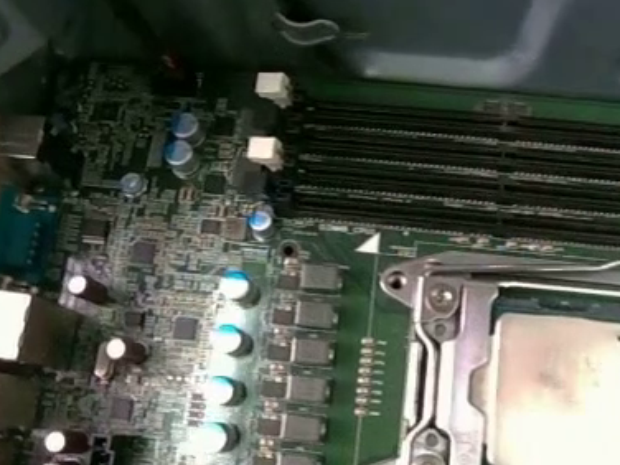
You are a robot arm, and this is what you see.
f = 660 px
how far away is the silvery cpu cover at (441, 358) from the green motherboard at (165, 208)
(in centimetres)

Estimated: 9.2cm.

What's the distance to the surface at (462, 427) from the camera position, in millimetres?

The depth is 166mm.

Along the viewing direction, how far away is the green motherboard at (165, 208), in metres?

0.200m or so.

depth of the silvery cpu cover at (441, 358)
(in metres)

Close to 0.173m.

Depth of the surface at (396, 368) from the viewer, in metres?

That's 0.179m.

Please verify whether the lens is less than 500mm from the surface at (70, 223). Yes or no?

yes

